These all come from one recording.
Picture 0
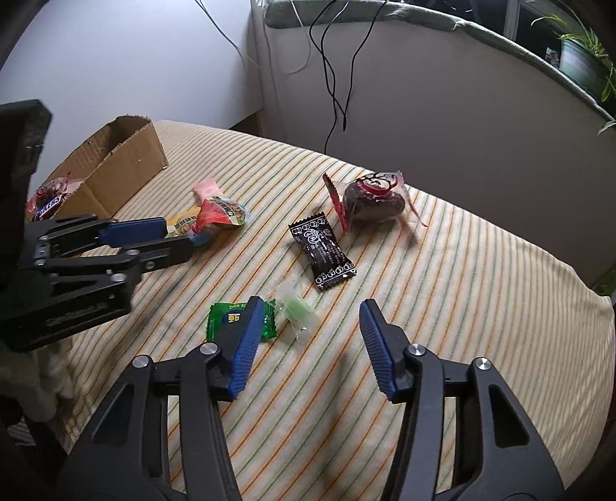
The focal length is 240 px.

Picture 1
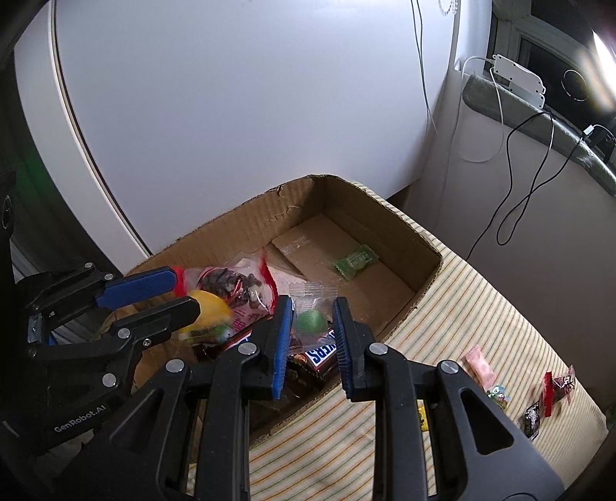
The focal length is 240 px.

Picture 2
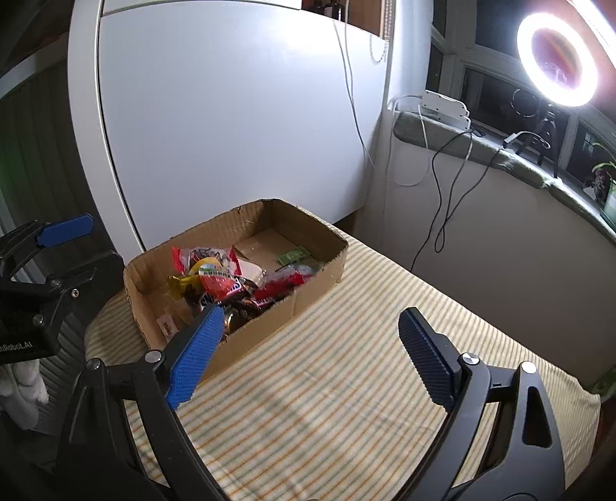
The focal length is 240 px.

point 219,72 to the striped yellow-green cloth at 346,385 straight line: 16.4 inches
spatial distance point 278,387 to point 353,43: 23.7 inches
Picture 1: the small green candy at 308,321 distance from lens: 4.6 inches
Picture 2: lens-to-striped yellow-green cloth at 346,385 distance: 8.5 inches
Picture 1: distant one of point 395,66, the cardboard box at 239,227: Point 395,66
